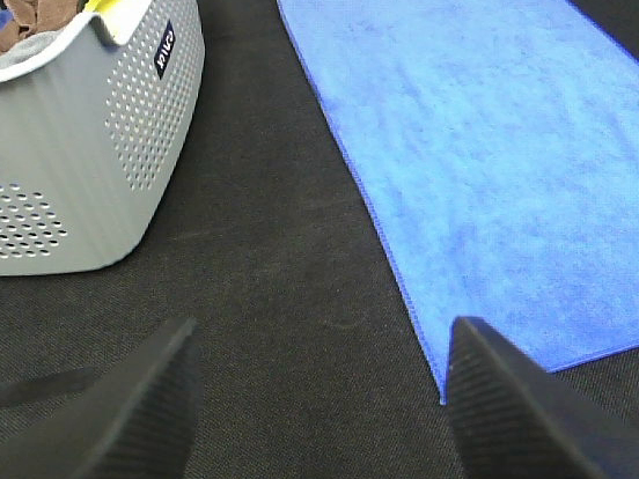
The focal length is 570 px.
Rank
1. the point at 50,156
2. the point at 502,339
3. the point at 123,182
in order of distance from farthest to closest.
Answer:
the point at 123,182 → the point at 50,156 → the point at 502,339

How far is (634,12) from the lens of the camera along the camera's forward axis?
64.9 cm

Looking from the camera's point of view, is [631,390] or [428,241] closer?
[631,390]

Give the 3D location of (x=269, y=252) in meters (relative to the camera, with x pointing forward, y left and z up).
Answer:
(0.455, 0.040, -0.011)

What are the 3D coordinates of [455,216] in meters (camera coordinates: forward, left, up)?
(0.470, -0.112, 0.019)

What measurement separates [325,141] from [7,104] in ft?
0.928

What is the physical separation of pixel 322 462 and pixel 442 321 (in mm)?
128

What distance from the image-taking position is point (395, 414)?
0.371m

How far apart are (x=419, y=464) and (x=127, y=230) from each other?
26.5cm

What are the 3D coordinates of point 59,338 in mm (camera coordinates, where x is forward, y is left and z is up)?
(415, 185, -70)

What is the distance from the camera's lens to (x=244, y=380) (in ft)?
1.277

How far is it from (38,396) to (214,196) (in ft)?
0.659

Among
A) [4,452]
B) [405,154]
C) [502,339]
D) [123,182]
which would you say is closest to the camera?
[4,452]

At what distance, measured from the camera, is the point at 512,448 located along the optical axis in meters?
0.090

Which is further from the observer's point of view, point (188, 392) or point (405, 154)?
point (405, 154)

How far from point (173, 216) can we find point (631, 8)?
572mm

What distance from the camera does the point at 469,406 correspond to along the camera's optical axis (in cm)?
10.8

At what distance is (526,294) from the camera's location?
0.422 m

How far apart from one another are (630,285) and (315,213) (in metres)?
0.244

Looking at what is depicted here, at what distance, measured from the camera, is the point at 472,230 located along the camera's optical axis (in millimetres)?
461

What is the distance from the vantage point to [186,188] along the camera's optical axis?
503 millimetres

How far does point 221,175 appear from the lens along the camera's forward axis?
0.512 m

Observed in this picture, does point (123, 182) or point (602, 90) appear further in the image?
point (602, 90)
